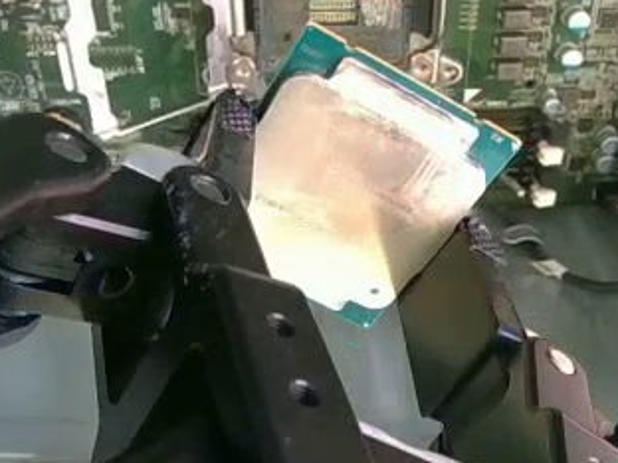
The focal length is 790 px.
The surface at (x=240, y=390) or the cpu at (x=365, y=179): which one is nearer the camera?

surface at (x=240, y=390)

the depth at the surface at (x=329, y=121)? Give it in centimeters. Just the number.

13.6

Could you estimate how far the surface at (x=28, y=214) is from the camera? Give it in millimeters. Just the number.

91

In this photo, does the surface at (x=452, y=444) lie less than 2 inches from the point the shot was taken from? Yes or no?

no

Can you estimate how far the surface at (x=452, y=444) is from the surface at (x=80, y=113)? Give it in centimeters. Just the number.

25.0

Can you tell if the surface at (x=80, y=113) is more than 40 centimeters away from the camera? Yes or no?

no

